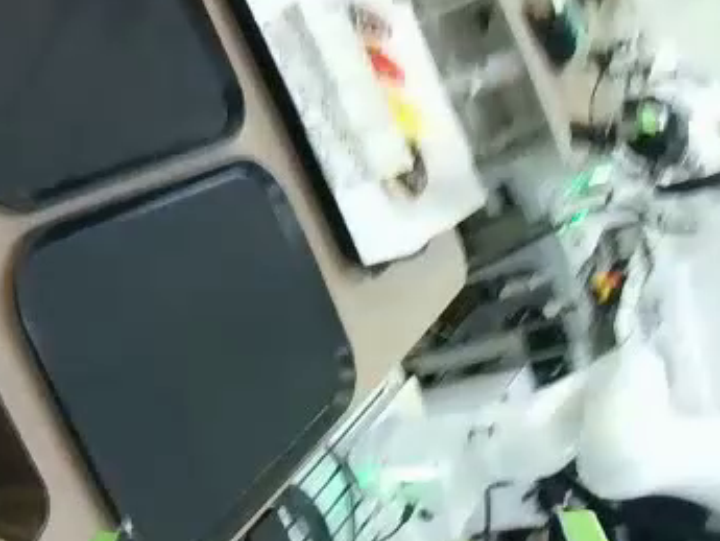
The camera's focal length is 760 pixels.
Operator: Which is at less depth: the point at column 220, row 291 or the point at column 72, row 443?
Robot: The point at column 72, row 443.
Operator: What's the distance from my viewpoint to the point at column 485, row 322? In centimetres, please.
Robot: Approx. 276.1cm.
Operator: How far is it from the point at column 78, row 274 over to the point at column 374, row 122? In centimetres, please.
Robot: Approx. 45.0cm.
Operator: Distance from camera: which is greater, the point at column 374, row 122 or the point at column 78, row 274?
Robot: The point at column 374, row 122.
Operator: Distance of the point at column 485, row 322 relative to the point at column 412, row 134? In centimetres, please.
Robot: Approx. 191.5cm.
